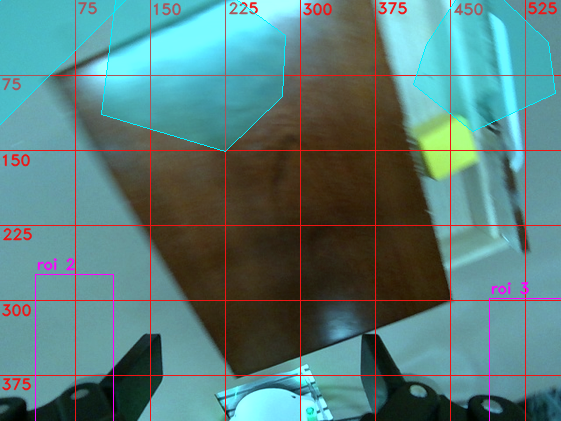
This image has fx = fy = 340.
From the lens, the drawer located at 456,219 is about 18 inches away.
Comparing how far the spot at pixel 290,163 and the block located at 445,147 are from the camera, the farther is the block located at 445,147.
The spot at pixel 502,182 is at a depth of 14 inches.
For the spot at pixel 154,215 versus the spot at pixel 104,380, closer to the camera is the spot at pixel 104,380.
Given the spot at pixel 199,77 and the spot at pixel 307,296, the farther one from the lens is the spot at pixel 307,296.
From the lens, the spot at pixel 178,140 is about 11 inches away.
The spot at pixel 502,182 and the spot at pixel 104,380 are 15 inches apart.
